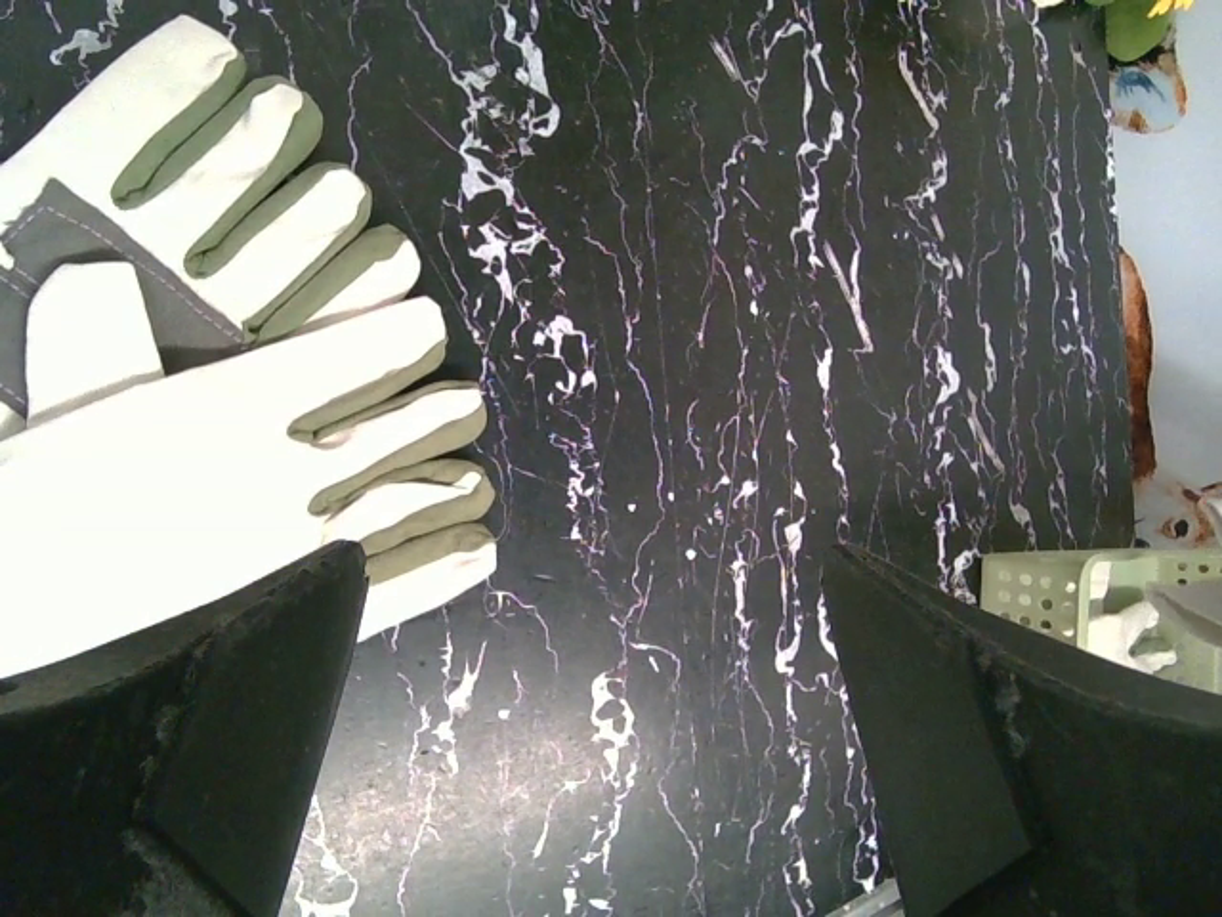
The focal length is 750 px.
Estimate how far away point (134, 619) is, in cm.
28.7
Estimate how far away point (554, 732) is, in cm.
38.9
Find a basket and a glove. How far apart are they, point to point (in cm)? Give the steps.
Basket: at (1045, 591), depth ~ 51.6 cm
Glove: at (159, 170), depth ~ 29.1 cm
Offset across the image ~ 52.5 cm
Depth offset = 51.6 - 29.1 = 22.5 cm
Straight-line distance = sqrt(offset across the image**2 + depth offset**2) = sqrt(52.5**2 + 22.5**2) = 57.1 cm
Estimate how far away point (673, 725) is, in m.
0.426
